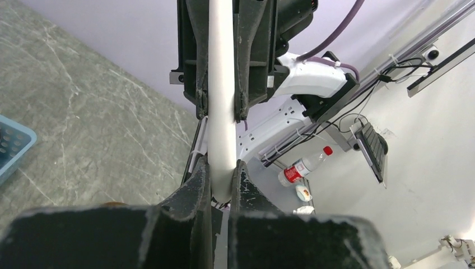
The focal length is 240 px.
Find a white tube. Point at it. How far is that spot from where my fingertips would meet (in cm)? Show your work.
Where the fingertips would meet: pixel (226, 164), depth ≈ 14.9 cm
White tube: pixel (222, 123), depth ≈ 10.9 cm
Forward = object depth − fingertip depth = 10.9 − 14.9 = -4.0 cm
Right of the fingertips ≈ -0.1 cm
Down from the fingertips ≈ -2.3 cm
Total distance = √(forward² + right² + down²) = √((-4.0)² + (-0.1)² + (-2.3)²) = 4.6 cm
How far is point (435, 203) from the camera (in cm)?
141.5
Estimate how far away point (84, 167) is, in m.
0.48
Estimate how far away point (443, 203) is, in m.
1.41
